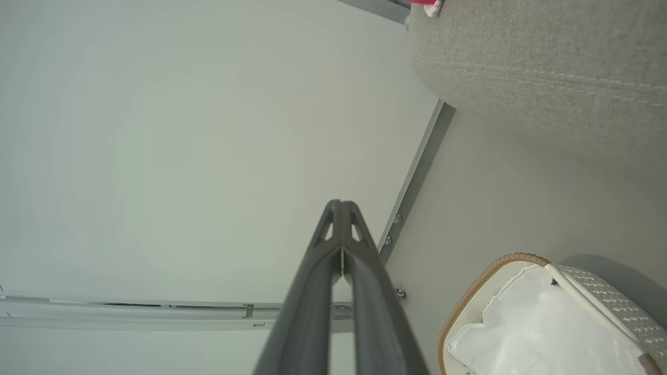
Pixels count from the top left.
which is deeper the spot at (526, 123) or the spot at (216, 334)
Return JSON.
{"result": "spot at (216, 334)"}
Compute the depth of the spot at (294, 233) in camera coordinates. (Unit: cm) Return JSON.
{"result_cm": 81.4}
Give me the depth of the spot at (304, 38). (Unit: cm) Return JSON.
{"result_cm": 56.1}
